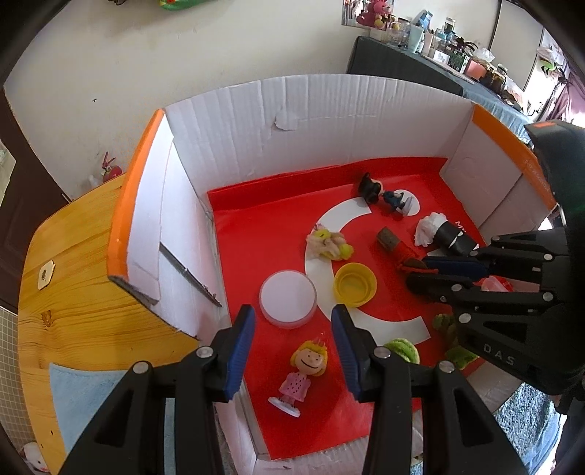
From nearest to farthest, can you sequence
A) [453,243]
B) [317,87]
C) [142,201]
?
[142,201], [317,87], [453,243]

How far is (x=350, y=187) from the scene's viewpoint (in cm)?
20.1

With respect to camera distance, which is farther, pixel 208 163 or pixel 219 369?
pixel 208 163

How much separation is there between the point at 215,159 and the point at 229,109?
0.04 m

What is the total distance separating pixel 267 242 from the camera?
0.574 ft

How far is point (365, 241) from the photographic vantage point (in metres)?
0.18

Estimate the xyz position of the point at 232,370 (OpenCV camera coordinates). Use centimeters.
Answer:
(-2.2, 4.4, 7.3)

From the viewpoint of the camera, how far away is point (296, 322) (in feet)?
0.45

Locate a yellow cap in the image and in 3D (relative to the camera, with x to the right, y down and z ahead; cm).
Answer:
(354,285), at (4.4, 2.3, 15.2)

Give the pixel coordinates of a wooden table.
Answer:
(72, 274)

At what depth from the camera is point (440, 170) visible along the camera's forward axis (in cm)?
20.9

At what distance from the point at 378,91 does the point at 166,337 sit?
24.8 cm

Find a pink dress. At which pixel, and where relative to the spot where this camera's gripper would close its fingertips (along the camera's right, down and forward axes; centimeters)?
(295,387), offset (0.2, 4.3, -1.7)

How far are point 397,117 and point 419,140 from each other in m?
0.04

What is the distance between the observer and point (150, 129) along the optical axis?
0.08 metres

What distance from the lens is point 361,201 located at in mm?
194

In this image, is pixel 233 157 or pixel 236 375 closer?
pixel 236 375

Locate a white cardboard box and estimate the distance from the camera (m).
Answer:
(328, 109), 0.135 m

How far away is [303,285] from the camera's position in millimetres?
147

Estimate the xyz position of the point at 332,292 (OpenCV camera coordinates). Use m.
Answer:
(0.028, 0.028, 0.156)

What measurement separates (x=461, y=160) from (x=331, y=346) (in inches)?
9.02

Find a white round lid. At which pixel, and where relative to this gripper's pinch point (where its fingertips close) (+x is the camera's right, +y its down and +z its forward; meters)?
(288, 297), offset (-0.002, -0.005, 0.013)
